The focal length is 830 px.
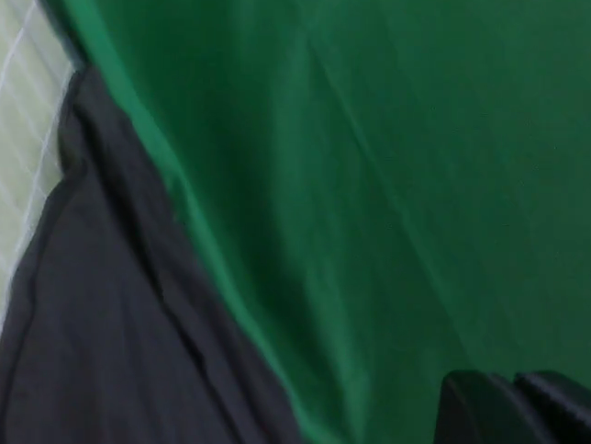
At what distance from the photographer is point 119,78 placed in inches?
24.73

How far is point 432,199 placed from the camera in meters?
0.73

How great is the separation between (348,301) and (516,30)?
276 millimetres

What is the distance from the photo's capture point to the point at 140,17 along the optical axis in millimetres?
612

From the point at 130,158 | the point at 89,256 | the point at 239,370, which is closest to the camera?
the point at 89,256

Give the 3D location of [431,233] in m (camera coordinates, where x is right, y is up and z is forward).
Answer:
(0.119, -0.011, 0.754)

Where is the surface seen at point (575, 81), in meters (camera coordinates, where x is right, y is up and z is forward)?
(0.220, 0.112, 0.696)

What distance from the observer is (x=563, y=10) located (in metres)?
0.66

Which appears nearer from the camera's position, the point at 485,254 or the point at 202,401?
the point at 202,401

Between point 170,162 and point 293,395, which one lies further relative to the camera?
point 293,395

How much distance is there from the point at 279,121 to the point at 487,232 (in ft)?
0.72

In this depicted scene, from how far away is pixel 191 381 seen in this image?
0.58 meters

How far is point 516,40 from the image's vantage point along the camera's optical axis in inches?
26.36

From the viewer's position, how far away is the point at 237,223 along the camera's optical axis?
2.361 feet

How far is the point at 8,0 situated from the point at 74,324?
23.1cm

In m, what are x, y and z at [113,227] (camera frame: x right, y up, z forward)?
(-0.115, -0.003, 0.517)

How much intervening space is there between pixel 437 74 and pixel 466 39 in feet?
0.11

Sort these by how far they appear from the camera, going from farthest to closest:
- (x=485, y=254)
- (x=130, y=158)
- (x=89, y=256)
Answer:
(x=485, y=254) > (x=130, y=158) > (x=89, y=256)

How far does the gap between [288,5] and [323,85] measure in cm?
7.1

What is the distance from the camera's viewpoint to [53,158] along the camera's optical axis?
0.50 m

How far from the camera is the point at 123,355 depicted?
456 mm

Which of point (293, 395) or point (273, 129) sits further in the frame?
point (293, 395)

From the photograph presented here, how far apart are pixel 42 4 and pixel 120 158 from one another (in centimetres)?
14.0
